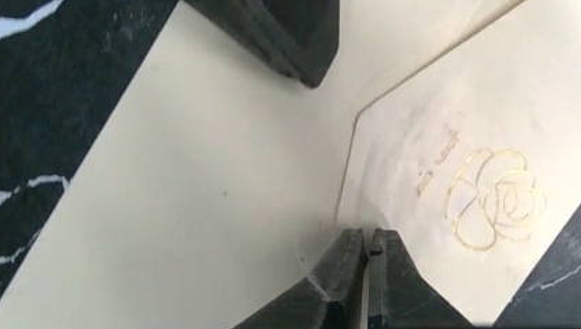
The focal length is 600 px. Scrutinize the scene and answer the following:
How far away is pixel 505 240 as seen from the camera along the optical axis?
14.6 centimetres

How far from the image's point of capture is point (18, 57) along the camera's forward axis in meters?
0.157

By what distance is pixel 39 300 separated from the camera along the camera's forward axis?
165mm

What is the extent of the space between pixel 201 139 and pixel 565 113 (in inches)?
3.53

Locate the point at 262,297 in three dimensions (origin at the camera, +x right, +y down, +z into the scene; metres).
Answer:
(-0.006, 0.034, 0.157)

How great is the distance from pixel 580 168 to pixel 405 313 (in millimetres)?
80

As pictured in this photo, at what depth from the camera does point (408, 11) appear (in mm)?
142

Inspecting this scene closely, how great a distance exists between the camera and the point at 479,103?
14.2cm

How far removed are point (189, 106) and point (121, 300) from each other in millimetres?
53

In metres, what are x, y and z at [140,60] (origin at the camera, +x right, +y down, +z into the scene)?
(-0.035, -0.025, 0.153)

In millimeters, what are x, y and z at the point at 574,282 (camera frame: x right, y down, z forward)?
(75, 31, 148)

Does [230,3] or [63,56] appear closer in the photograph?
[230,3]

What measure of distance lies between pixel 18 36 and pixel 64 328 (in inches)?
2.89

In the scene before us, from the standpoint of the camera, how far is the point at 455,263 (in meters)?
0.149

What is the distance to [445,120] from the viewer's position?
0.472 feet

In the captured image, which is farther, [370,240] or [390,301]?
[370,240]

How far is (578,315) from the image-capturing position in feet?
0.488

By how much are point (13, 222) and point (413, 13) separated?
0.113m

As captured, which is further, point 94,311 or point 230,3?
point 94,311

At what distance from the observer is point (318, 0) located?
5.03 inches

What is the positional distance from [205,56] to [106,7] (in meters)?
0.026
